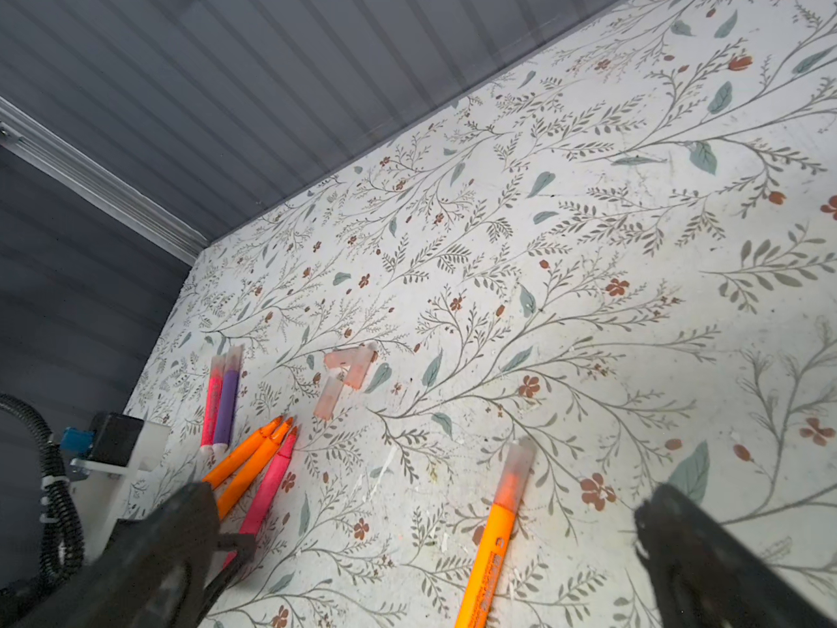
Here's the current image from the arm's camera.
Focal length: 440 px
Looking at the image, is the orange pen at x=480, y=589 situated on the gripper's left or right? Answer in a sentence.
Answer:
Relative to the gripper, the orange pen at x=480, y=589 is on the right.
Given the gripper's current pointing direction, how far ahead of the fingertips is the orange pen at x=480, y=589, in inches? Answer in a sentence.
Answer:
The approach depth from the fingertips to the orange pen at x=480, y=589 is about 3.2in.
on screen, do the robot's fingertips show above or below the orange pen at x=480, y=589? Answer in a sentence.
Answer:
In the photo, the robot's fingertips are above the orange pen at x=480, y=589.
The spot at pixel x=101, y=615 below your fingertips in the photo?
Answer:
Yes.
